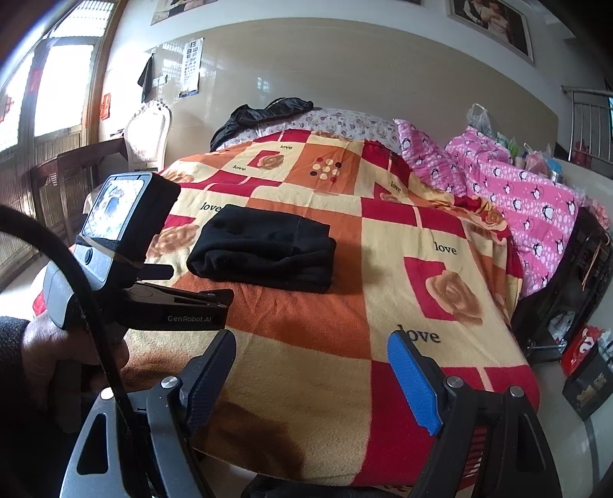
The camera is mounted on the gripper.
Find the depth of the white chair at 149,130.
47.0in.
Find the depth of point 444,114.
43.5in.
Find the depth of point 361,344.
9.5in.
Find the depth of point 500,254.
20.0in.
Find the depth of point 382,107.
46.3in.
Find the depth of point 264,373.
7.8in.
